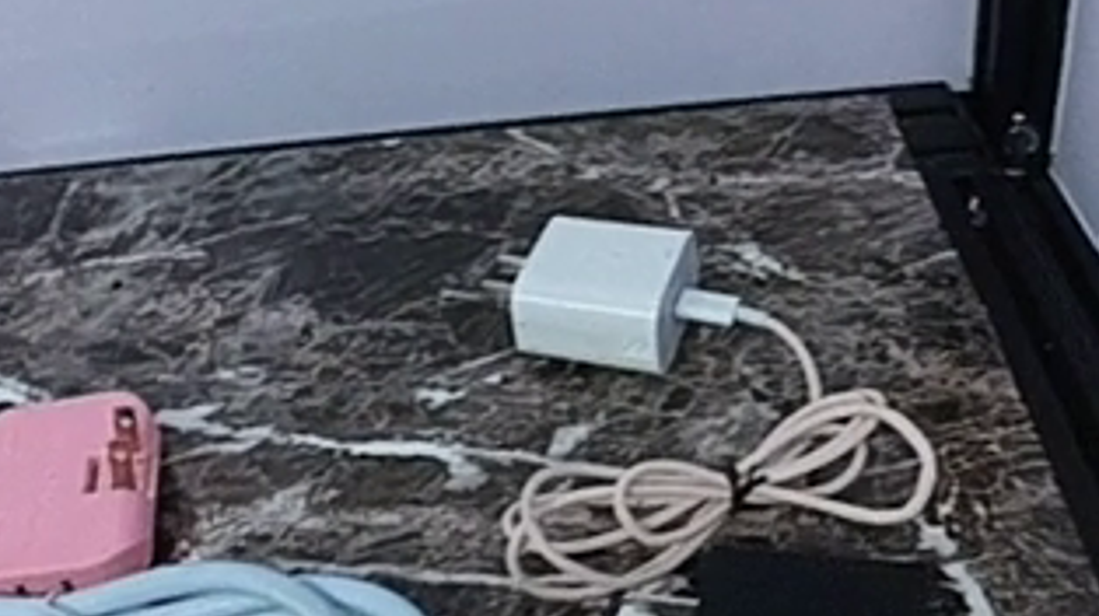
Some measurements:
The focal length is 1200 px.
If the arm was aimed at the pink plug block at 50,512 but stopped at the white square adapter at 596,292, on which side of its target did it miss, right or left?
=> right
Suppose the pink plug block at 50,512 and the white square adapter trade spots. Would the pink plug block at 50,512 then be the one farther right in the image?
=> yes
